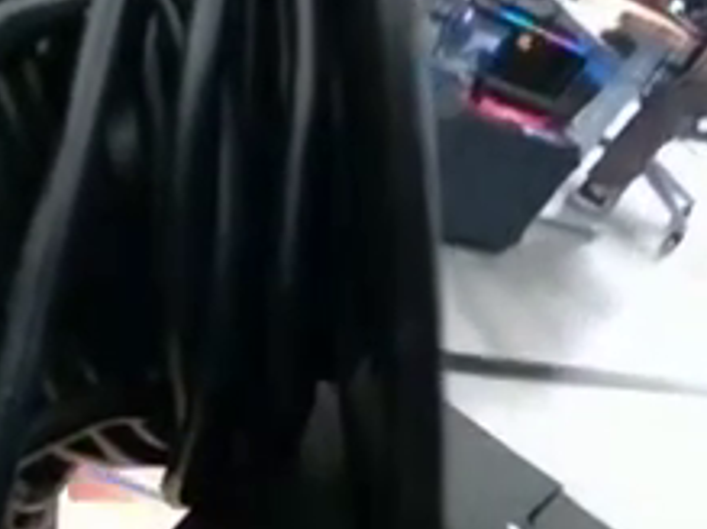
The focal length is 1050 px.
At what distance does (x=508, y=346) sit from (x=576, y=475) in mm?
425

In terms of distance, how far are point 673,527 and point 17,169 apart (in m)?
2.56

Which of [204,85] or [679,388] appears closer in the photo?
[204,85]

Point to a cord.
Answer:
(56,208)

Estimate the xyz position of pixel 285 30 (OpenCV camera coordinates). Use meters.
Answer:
(-0.006, -0.020, 0.087)

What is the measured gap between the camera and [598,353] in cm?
297.1

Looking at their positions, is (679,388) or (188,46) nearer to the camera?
(188,46)

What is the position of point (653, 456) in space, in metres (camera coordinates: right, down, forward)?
(0.732, 0.472, 2.671)

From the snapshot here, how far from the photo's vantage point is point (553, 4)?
3392 mm

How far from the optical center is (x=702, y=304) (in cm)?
371.8

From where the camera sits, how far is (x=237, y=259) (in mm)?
88

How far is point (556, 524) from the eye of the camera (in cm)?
7.0

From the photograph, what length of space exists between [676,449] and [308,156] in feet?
9.36

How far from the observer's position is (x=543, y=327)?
2.91m

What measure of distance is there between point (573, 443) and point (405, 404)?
252.6 cm

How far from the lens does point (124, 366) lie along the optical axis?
0.305 feet

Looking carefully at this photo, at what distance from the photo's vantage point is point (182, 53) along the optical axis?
0.289ft

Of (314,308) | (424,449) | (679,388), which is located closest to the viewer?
(424,449)
